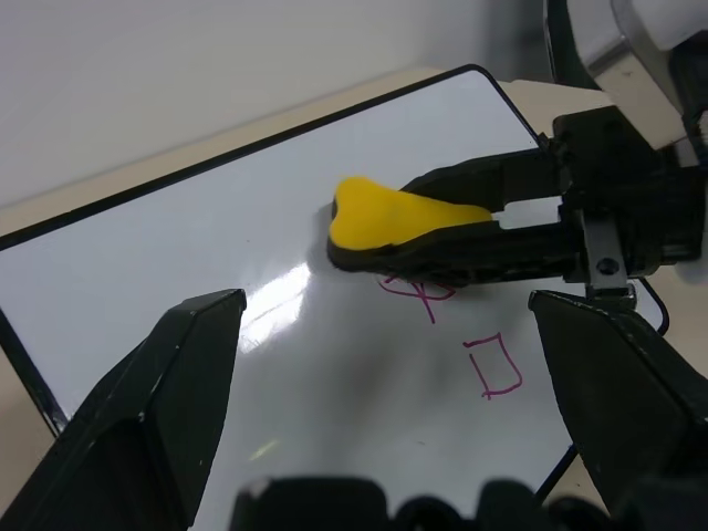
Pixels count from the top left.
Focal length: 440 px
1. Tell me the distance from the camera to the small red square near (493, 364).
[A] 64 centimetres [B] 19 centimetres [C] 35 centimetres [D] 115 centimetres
[B] 19 centimetres
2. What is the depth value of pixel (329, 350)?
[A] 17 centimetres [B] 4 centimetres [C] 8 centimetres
[A] 17 centimetres
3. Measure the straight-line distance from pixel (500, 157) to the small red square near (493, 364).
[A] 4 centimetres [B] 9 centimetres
[B] 9 centimetres
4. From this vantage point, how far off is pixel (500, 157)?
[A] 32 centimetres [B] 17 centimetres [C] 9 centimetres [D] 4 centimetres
[B] 17 centimetres
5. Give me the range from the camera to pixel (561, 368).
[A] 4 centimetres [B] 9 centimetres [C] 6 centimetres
[B] 9 centimetres
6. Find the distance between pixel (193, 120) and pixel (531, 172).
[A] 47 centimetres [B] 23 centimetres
[A] 47 centimetres
